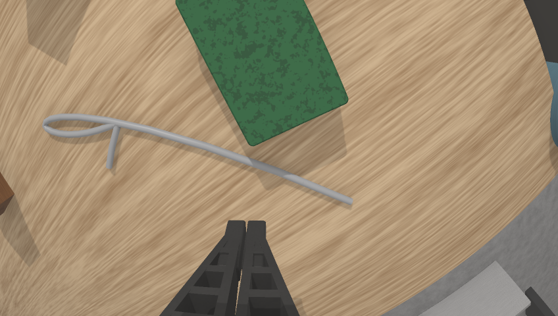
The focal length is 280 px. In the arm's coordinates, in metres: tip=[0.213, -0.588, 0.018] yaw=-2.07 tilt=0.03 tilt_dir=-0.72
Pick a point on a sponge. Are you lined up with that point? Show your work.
Sponge: at (265, 62)
Going straight down, the gripper lands at: (258, 151)
Error right in the image ≈ 0.006 m
Error up in the image ≈ 0.058 m
Image right, in the arm's axes = (cos(yaw), sin(yaw)) = (cos(-2.07), sin(-2.07)) = (-0.479, -0.878)
Image up, in the arm's axes = (-sin(yaw), cos(yaw)) = (0.878, -0.479)
Move = error right * image right + error up * image up = 0.006 * (-0.479, -0.878) + 0.058 * (0.878, -0.479) = (0.048, -0.033) m
New position = tip + move = (0.213, -0.588) + (0.048, -0.033) = (0.261, -0.621) m
Distance to move = sqrt(0.048^2 + (-0.033)^2) = 0.058 m
Lined up (within 0.02 m)? 0.058 >= 0.02, so no
